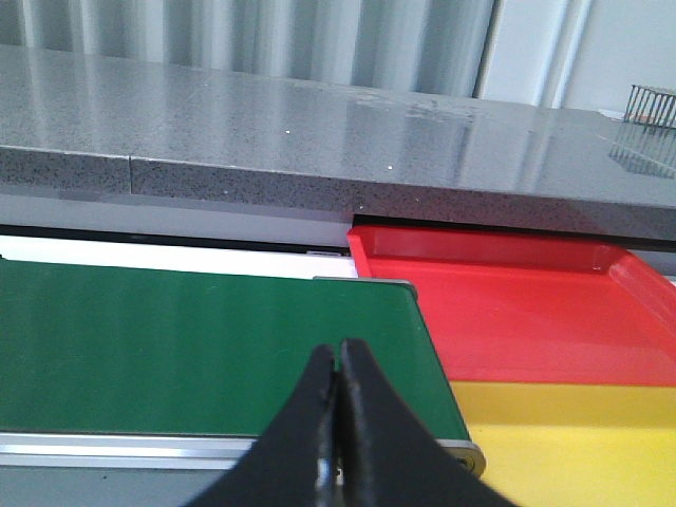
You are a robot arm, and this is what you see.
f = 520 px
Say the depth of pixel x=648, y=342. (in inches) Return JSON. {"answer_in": 18.9}
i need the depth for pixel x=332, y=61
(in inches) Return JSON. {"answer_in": 42.6}
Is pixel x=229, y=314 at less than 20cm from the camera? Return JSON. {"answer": false}
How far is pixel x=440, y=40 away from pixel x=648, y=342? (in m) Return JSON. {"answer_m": 0.781}
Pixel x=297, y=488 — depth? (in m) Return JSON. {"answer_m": 0.064}
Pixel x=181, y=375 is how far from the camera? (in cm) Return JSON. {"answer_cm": 27.8}
